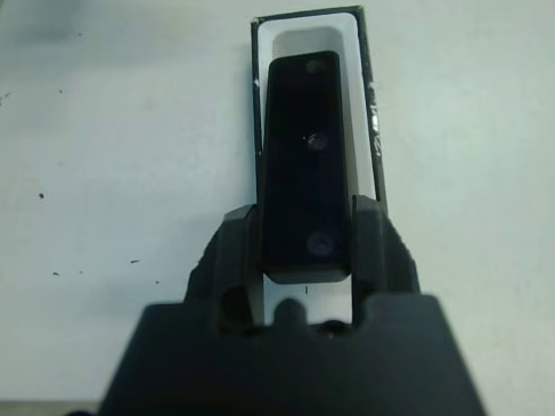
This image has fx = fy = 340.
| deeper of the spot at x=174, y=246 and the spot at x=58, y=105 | the spot at x=58, y=105 |
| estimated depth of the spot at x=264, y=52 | 0.15 metres |
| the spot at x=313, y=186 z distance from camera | 0.11 metres |
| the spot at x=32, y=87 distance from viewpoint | 0.18 metres |
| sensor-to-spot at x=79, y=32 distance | 0.19 metres |
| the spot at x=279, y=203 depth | 0.11 metres |
